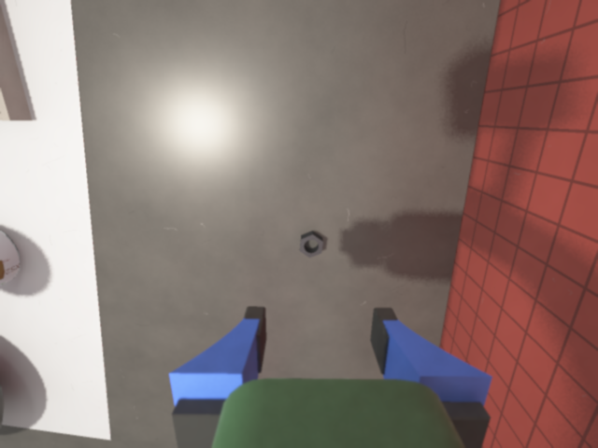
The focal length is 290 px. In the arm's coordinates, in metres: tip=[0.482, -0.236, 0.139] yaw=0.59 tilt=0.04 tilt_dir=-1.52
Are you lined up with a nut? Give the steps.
Nut: at (313, 250)
Where the gripper would land: (313, 230)
Error right in the image: about 0.001 m
Error up in the image: about -0.016 m
Image right, in the arm's axes = (cos(yaw), sin(yaw)) = (cos(0.59), sin(0.59)) = (0.831, 0.556)
Image up, in the arm's axes = (-sin(yaw), cos(yaw)) = (-0.556, 0.831)
Move = error right * image right + error up * image up = 0.001 * (0.831, 0.556) + (-0.016) * (-0.556, 0.831) = (0.010, -0.013) m
Target = tip + move = (0.482, -0.236) + (0.010, -0.013) = (0.492, -0.249) m
Distance to move = sqrt(0.010^2 + (-0.013)^2) = 0.016 m
Lined up (within 0.02 m)? 0.016 < 0.02, so yes
